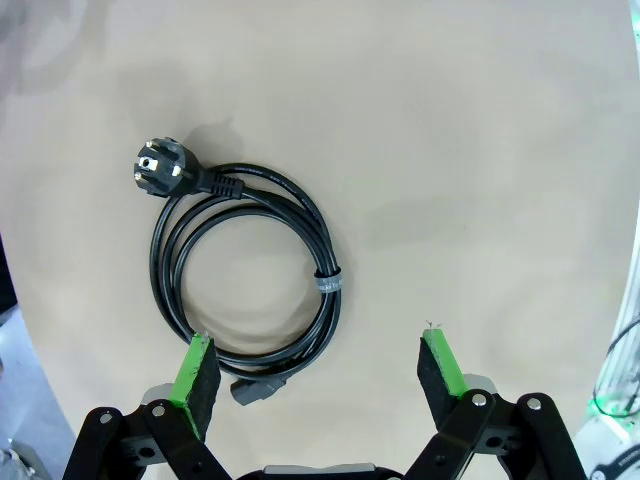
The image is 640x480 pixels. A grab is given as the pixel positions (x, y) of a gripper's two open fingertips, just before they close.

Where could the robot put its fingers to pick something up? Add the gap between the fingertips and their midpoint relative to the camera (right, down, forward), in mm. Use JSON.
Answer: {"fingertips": [[300, 298], [354, 309]], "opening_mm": 40, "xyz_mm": [7, 41, 257]}

